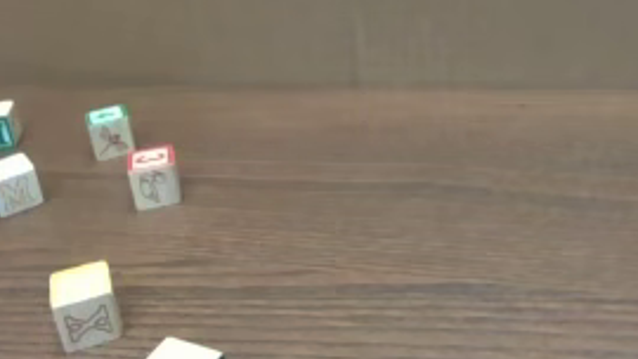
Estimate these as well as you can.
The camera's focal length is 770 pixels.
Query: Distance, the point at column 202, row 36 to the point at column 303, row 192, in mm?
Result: about 239 mm
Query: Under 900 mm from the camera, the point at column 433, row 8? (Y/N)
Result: Y
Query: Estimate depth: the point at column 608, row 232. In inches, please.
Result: about 17 in
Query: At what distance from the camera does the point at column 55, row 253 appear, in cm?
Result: about 48 cm
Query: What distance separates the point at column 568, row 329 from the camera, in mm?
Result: about 370 mm
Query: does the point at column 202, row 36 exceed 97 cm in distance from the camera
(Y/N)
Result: N
